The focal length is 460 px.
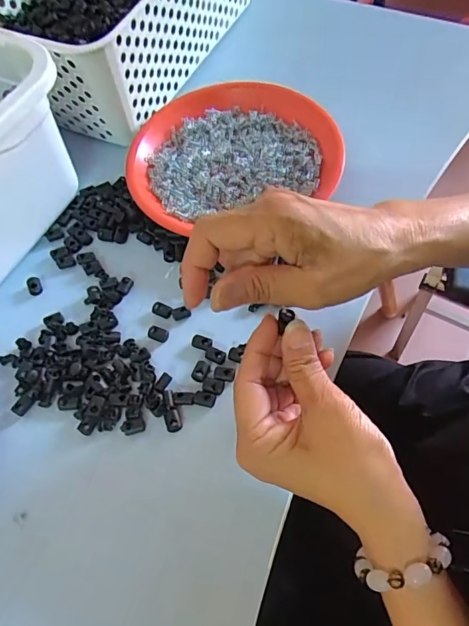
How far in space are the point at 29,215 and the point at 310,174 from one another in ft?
0.817

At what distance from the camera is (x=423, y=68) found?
1.940ft

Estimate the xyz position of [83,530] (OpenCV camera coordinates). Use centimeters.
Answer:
(-9.9, 14.4, 30.2)

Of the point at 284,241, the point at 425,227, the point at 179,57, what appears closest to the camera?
the point at 284,241

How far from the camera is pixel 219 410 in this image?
0.334 metres

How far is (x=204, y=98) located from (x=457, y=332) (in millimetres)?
773

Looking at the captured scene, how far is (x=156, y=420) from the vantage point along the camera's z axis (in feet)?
1.096

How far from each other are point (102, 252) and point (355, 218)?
0.243 m

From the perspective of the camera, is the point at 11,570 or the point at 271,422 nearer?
the point at 271,422

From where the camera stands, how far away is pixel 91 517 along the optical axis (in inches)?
12.06

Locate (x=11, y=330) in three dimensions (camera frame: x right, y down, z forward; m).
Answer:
(-0.181, 0.015, 0.386)

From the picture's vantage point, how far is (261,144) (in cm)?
45.5

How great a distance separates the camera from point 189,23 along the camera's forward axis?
0.479m

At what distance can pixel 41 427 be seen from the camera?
339mm

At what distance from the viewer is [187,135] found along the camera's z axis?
46.4cm

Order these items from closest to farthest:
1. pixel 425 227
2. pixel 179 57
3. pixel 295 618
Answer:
pixel 425 227 < pixel 295 618 < pixel 179 57

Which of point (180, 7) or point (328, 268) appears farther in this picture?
point (180, 7)

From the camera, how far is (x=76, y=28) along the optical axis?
1.552ft

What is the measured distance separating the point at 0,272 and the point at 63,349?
0.320ft

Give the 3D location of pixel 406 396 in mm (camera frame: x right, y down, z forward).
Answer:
(195, 95, 506)

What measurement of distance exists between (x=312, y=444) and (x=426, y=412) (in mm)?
282

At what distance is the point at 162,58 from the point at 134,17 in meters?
0.060

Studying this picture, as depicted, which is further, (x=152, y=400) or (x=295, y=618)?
(x=295, y=618)
